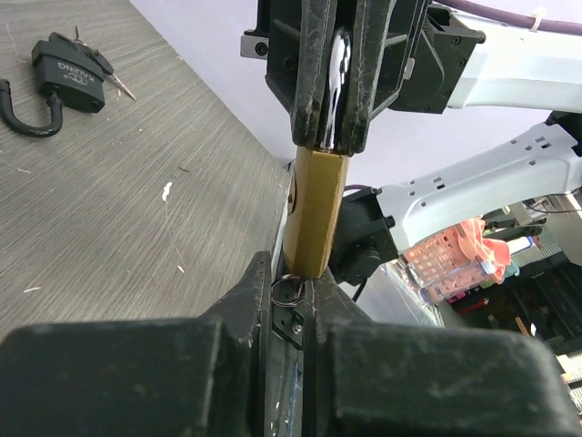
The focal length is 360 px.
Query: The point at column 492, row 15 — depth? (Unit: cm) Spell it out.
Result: Twenty-seven centimetres
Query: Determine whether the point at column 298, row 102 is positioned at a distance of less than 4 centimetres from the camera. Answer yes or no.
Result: No
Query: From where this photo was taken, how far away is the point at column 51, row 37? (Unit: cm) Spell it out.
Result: Thirty-three centimetres
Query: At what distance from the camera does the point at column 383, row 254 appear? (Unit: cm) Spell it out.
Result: Thirty-nine centimetres
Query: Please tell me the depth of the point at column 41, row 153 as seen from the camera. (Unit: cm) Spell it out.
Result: Twenty-eight centimetres
